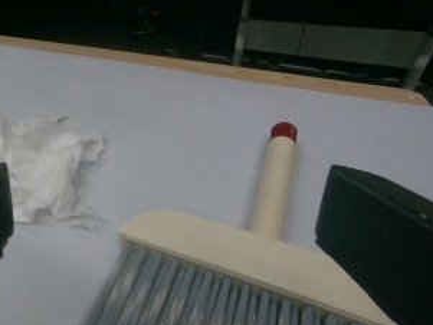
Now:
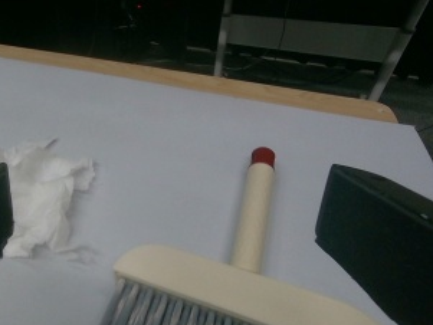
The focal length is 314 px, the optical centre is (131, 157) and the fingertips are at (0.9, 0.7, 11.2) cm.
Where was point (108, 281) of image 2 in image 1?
[113, 247]
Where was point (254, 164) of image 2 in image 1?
[275, 138]
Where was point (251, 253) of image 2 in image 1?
[271, 221]
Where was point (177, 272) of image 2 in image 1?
[189, 236]
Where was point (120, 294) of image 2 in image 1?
[125, 259]
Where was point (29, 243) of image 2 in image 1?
[31, 207]
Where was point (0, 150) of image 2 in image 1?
[8, 123]
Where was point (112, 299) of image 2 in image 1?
[116, 265]
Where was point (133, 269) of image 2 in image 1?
[140, 233]
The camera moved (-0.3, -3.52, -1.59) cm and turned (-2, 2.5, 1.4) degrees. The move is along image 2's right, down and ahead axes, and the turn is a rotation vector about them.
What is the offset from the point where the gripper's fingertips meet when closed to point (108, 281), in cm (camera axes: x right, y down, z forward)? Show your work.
Same point in image 1: (113, 247)
Lens distortion: small
Corrected for the turn = (113, 247) rotated by (2, -2.5, -1.4) degrees = (102, 236)
Parallax in y = 236 - 281 = -45 px
Pixels from centre = 236 - 157 = 79 px
Depth = (focal length · move down - pixels from centre · move ahead) / parallax = (314 · (-3.52) - 79 · (-1.59)) / (-45) = (-1105.28 - (-125.61)) / (-45) = -979.67 / (-45) = 21.8 cm
Right of the camera = (x - centre x) · depth / focal length = (108 - 131) · 21.8 / 314 = -1.6 cm
Down from the camera = (y - centre y) · depth / focal length = (281 - 157) · 21.8 / 314 = 8.6 cm
Offset = (right, down, depth) - fingertips = (-1.6, 8.6, 21.8) - (0.9, 0.7, 11.2) = (-2.5, 7.9, 10.6) cm
Between the fingers? no
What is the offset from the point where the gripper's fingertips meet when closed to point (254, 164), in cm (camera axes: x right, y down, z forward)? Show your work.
Same point in image 1: (275, 138)
Lens distortion: small
Corrected for the turn = (275, 138) rotated by (2, -2.5, -1.4) degrees = (258, 124)
Parallax in y = 124 - 164 = -40 px
Pixels from centre = 124 - 157 = -33 px
Depth = (focal length · move down - pixels from centre · move ahead) / parallax = (314 · (-3.52) - (-33) · (-1.59)) / (-40) = (-1105.28 - 52.47) / (-40) = -1157.75 / (-40) = 28.9 cm
Right of the camera = (x - centre x) · depth / focal length = (254 - 131) · 28.9 / 314 = 11.3 cm
Down from the camera = (y - centre y) · depth / focal length = (164 - 157) · 28.9 / 314 = 0.6 cm
Offset = (right, down, depth) - fingertips = (11.3, 0.6, 28.9) - (0.9, 0.7, 11.2) = (10.4, -0.1, 17.7) cm
Between the fingers? no
